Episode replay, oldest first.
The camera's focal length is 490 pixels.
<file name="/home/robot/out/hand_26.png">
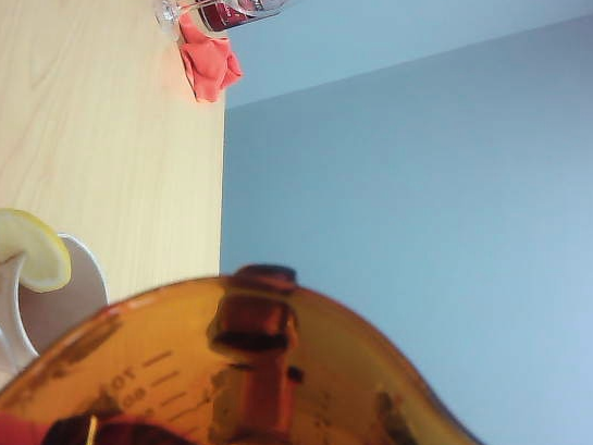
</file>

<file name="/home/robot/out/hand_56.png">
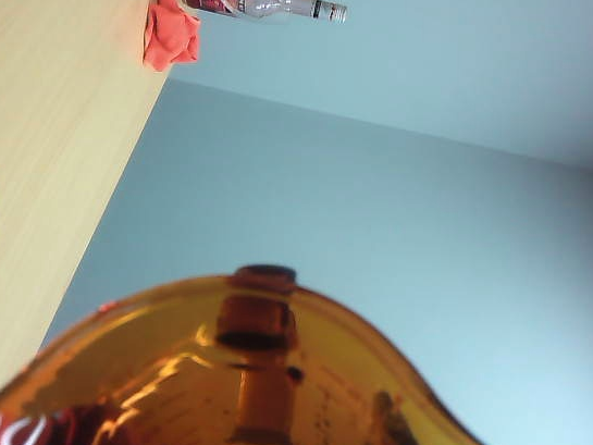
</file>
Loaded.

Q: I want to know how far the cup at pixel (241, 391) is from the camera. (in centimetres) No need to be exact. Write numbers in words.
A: Nine centimetres.
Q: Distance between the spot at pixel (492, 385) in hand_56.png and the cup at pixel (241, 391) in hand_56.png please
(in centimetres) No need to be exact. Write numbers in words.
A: One hundred ninety-six centimetres.
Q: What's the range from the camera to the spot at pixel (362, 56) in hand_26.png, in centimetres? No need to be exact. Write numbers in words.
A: Two hundred thirty-five centimetres.
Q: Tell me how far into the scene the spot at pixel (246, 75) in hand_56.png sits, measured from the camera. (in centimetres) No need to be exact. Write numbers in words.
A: Two hundred forty-one centimetres.
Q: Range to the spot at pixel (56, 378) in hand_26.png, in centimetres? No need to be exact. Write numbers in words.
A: Eight centimetres.
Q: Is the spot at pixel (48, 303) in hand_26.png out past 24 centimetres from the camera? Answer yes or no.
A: Yes.
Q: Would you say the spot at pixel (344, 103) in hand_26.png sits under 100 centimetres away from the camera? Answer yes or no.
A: No.
